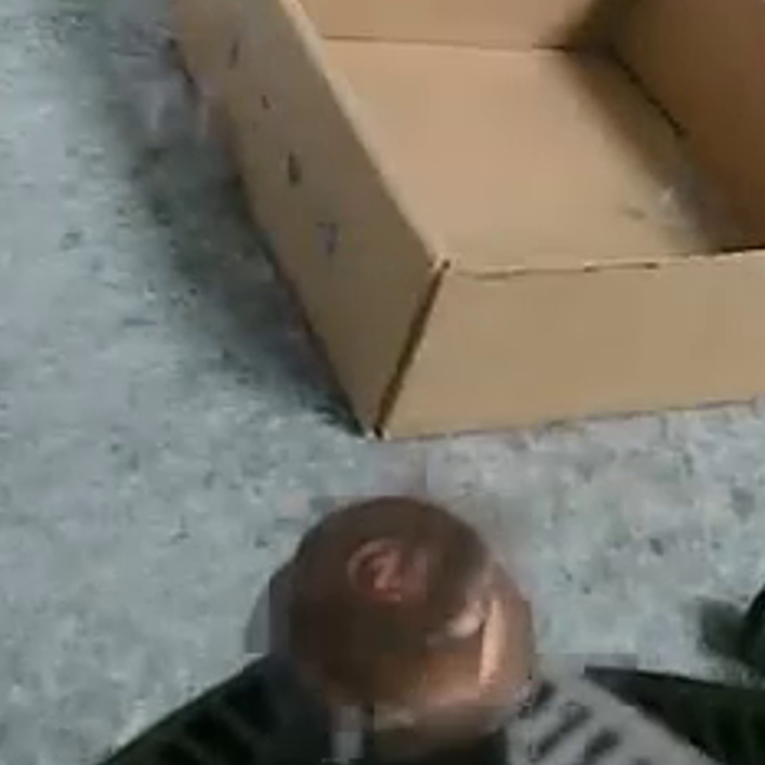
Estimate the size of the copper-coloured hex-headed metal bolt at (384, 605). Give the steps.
Physical size ≈ 2.0 cm
Endpoints: (312, 526), (498, 730)
Size in the image = sqrt((498 - 312)^2 + (730 - 526)^2) = 276 px
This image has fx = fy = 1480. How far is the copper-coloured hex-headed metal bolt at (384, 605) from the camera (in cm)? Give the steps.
Depth = focal length * physical size / size in the image = 1480 * 2.0 / 276 = 10.7 cm
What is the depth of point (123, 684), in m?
0.256
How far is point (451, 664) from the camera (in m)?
0.104
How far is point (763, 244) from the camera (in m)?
0.410
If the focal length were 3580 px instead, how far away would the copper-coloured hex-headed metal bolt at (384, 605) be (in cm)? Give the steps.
Depth = focal length * physical size / size in the image = 3580 * 2.0 / 276 = 25.9 cm
